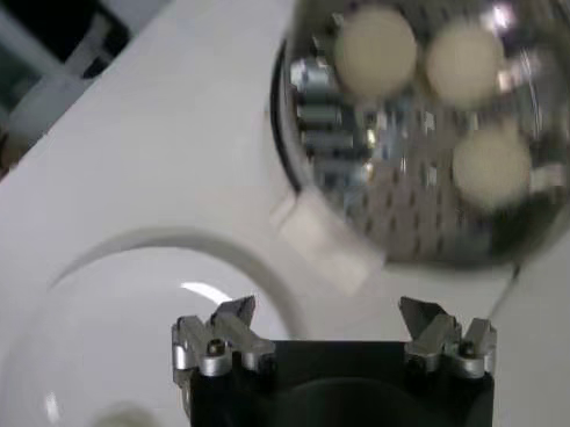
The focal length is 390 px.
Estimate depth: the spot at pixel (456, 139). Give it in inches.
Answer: 14.7 inches.
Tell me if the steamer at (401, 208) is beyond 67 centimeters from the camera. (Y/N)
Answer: N.
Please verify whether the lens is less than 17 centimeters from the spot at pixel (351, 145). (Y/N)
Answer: N.
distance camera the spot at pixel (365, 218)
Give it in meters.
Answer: 0.355 meters.
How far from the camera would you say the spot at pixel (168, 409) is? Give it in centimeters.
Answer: 45.1 centimeters.
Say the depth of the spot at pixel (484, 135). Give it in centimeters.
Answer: 35.0 centimeters.
